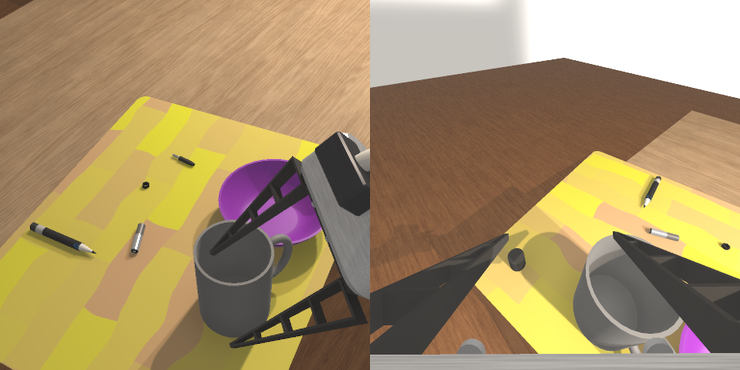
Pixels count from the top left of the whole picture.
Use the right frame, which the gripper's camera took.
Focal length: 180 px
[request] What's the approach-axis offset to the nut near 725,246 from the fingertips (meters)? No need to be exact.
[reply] The nut near 725,246: 0.15m.
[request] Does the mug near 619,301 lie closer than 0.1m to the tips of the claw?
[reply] No
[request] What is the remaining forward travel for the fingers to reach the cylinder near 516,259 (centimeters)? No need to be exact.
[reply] Around 9cm to go.
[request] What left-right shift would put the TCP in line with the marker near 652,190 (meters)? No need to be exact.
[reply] Should be 0.19m to the right.
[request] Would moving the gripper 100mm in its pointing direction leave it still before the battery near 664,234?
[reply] Yes
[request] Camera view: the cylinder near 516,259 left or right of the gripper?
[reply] Should be left.
